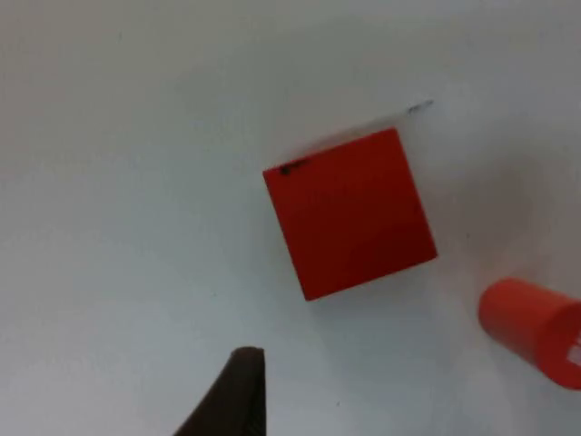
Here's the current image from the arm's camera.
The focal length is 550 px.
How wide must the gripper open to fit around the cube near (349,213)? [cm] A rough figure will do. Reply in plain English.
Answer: To fit around the cube near (349,213), the fingers should spread 5 cm.
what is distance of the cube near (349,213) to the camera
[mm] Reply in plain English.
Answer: The cube near (349,213) sits 193 mm from the camera.
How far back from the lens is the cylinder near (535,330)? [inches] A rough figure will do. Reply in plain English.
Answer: The cylinder near (535,330) appears at a camera distance of 7 in.
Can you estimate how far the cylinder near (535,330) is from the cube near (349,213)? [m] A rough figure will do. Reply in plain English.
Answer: The straight-line distance between the cube near (349,213) and the cylinder near (535,330) is 0.07 m.
